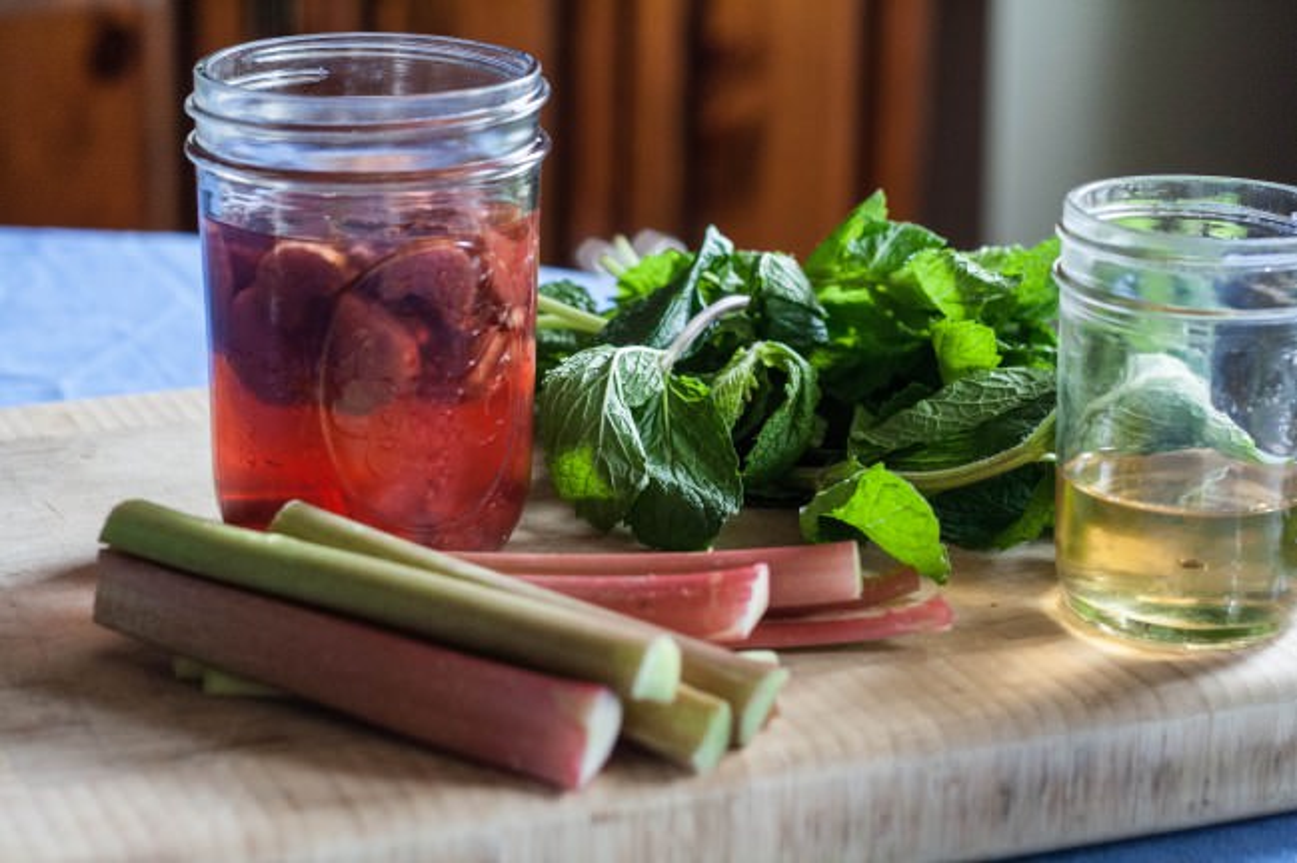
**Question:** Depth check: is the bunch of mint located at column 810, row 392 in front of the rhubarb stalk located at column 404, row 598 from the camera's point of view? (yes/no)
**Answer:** No.

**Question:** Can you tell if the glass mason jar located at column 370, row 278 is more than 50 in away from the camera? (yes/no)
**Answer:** No.

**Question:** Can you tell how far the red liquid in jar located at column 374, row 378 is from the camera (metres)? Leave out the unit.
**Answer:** 0.737

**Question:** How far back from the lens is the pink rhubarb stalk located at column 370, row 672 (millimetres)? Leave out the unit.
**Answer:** 673

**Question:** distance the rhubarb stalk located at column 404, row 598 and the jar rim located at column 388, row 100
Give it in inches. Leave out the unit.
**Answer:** 4.8

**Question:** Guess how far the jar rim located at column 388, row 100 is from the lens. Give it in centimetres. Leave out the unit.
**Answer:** 72.6

